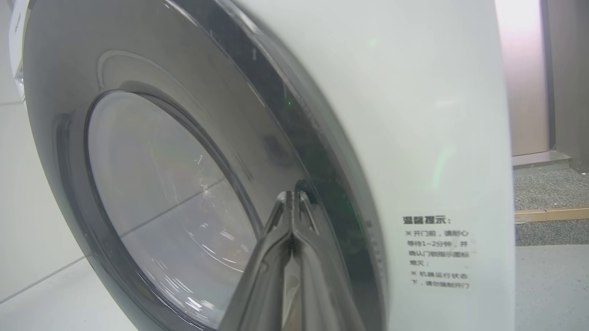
depth of the point at (536,255) - 61.5 centimetres
distance from the point at (536,255) to the point at (545,196) - 18.6 centimetres
spatial distance the point at (530,174) to the point at (524,219) - 24.7 centimetres
range to the point at (530,174) - 77.4 centimetres
depth reading for the point at (541,171) - 77.7 centimetres
